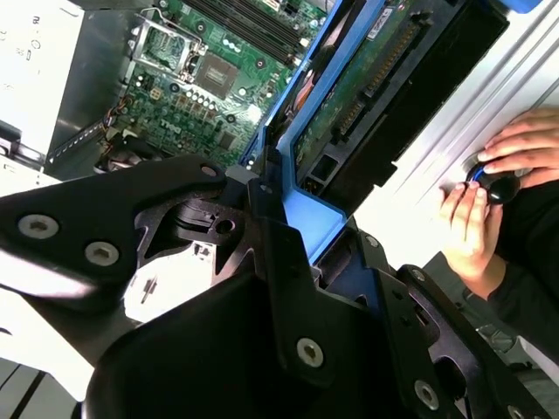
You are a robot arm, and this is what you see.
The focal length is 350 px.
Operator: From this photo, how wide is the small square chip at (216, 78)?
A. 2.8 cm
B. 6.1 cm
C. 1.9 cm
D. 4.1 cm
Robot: D. 4.1 cm
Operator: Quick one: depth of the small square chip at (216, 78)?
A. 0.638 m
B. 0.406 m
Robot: B. 0.406 m
